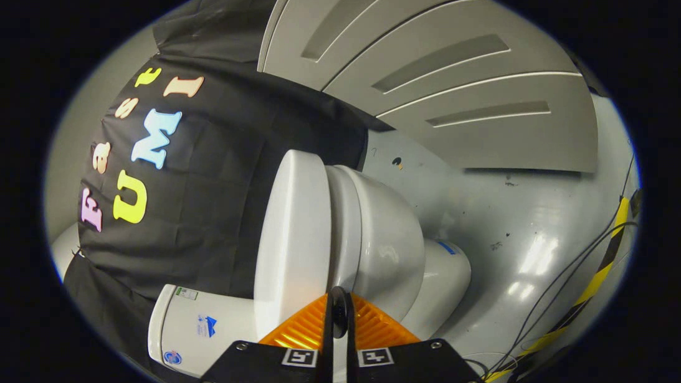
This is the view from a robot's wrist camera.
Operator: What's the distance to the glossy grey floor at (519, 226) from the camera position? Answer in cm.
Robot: 32.2 cm
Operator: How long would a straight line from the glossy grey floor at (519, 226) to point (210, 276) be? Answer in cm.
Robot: 134.2 cm
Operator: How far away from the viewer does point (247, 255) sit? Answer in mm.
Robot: 957 mm
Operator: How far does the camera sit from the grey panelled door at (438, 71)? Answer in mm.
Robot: 168 mm
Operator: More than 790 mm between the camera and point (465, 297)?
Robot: nope
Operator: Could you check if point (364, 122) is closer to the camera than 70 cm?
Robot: nope
